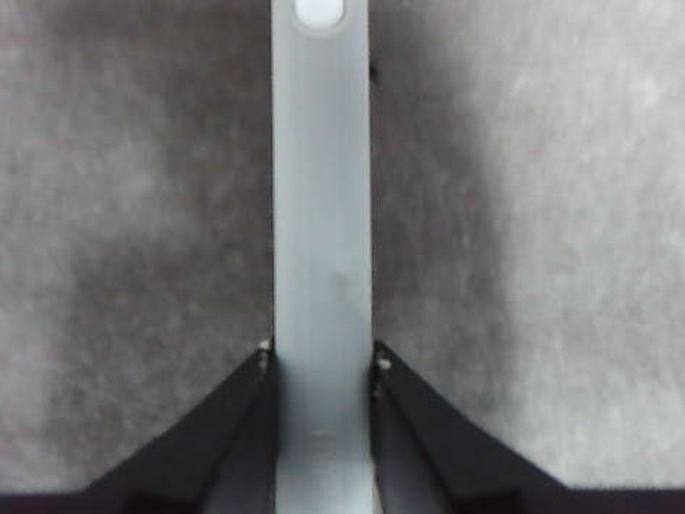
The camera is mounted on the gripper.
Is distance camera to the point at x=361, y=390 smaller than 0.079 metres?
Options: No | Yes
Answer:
No
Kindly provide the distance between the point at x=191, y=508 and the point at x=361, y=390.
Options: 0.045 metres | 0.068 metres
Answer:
0.045 metres
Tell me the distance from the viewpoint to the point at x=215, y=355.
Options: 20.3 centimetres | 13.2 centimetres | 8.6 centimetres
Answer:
13.2 centimetres
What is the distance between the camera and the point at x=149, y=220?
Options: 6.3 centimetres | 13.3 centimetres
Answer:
13.3 centimetres
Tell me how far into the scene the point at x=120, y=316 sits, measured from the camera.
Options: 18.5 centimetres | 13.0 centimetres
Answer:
13.0 centimetres
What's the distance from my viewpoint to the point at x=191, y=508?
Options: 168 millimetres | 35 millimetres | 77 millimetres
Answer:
77 millimetres
